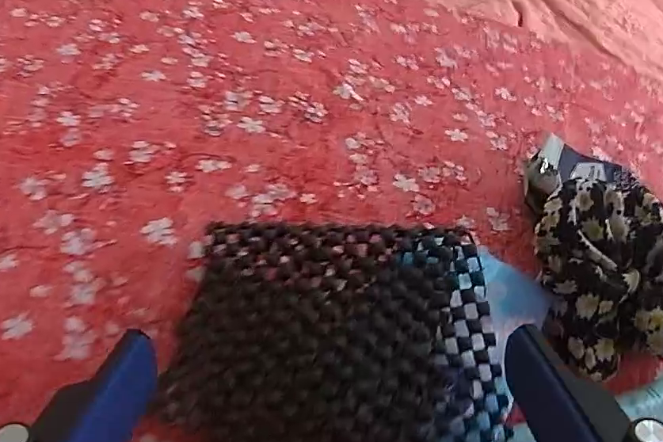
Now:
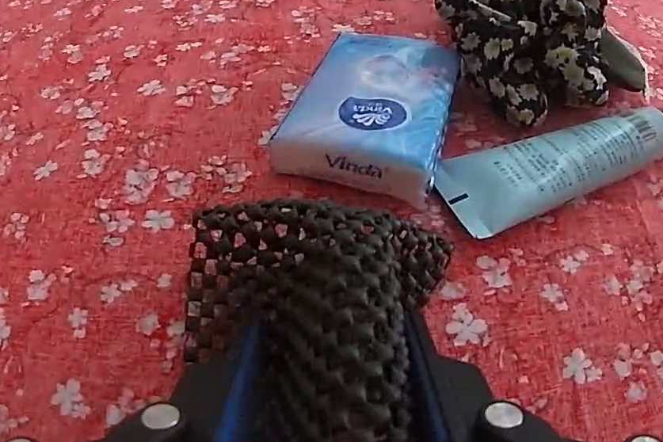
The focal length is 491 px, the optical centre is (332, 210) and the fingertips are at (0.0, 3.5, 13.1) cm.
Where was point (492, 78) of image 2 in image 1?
[575, 337]
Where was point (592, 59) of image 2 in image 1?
out of view
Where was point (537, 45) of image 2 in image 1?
[633, 302]
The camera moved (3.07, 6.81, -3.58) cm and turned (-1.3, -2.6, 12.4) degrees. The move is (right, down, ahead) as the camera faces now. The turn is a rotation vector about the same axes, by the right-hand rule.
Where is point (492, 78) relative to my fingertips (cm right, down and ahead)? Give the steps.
Same point in image 1: (575, 337)
Lens distortion: too large to triangulate
Estimated depth: about 17.3 cm
Right of the camera: about 6.0 cm
Down from the camera: about -5.0 cm
Offset = (right, down, depth) - fingertips = (6.0, -5.0, 17.3) - (0.0, 3.5, 13.1) = (6.0, -8.5, 4.2) cm
Between the fingers? no
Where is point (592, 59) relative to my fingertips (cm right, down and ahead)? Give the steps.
Same point in image 1: out of view, so can't triangulate
Estimated depth: about 16.7 cm
Right of the camera: about 10.3 cm
Down from the camera: about -5.9 cm
Offset = (right, down, depth) - fingertips = (10.3, -5.9, 16.7) - (0.0, 3.5, 13.1) = (10.3, -9.4, 3.6) cm
Between the fingers? no
